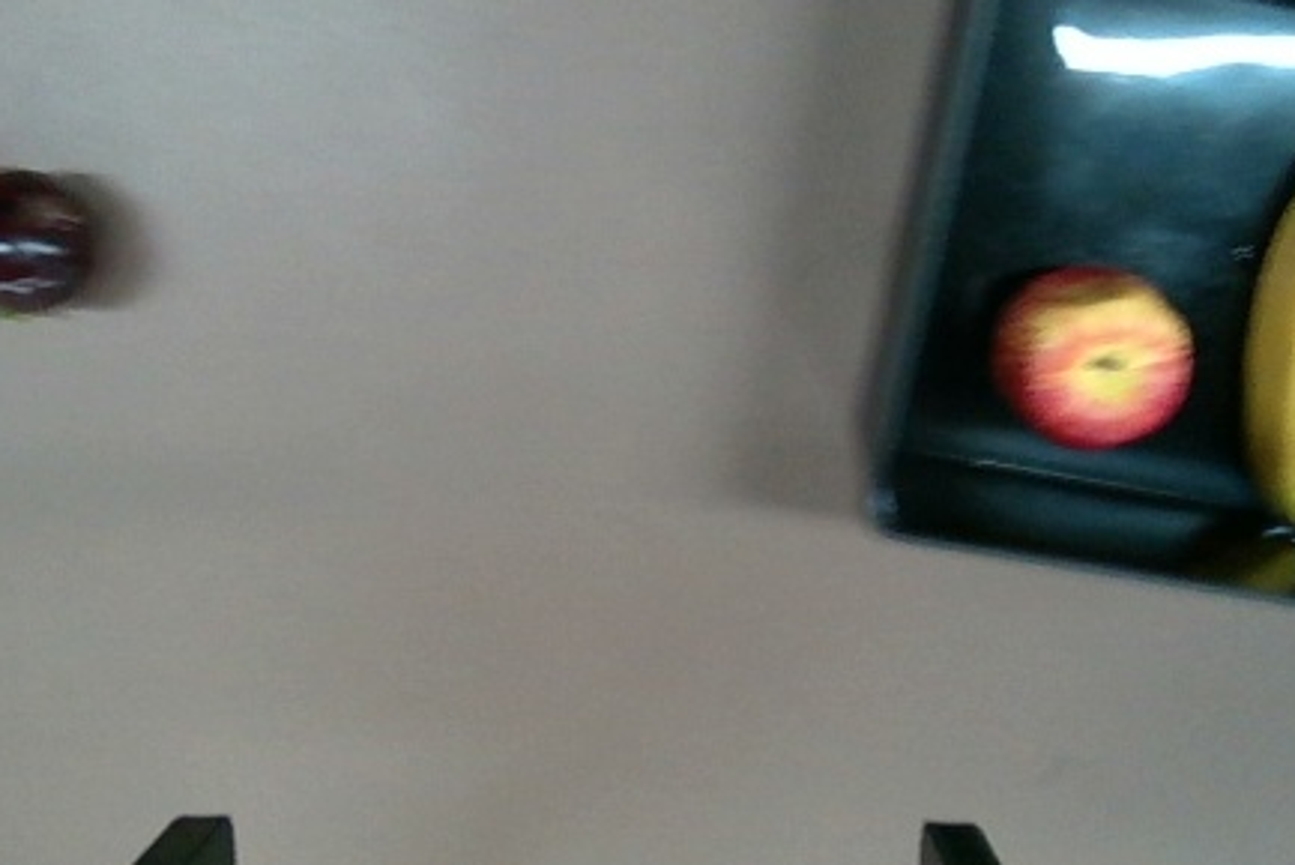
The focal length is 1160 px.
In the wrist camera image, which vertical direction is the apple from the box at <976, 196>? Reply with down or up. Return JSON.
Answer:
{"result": "down"}
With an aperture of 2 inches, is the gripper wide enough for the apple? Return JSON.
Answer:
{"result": false}
